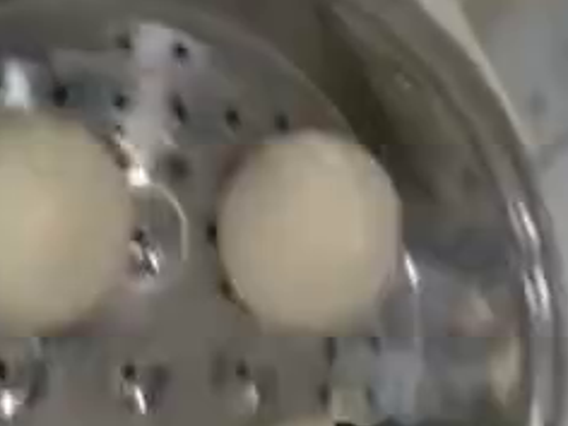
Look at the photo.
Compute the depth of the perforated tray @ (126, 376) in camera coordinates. Around 29.8 cm
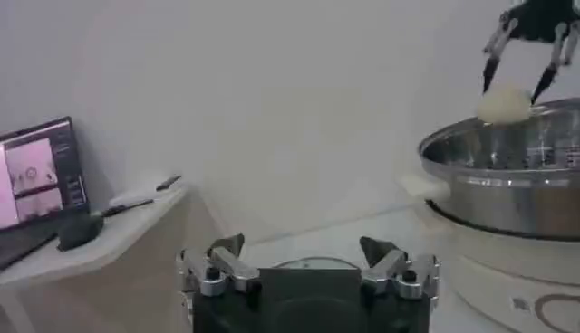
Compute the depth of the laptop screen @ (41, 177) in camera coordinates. Around 75.4 cm
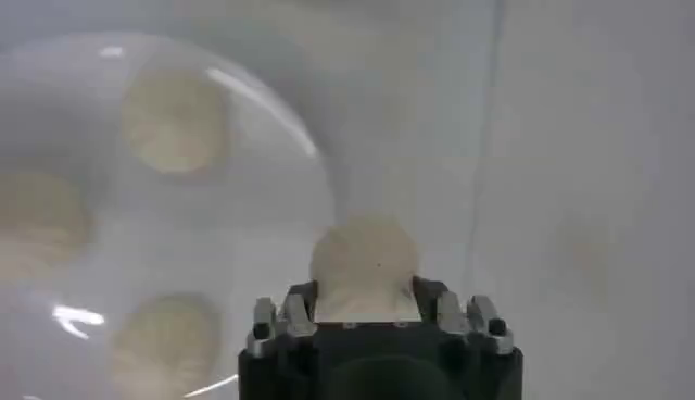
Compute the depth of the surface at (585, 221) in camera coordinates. Around 35.9 cm
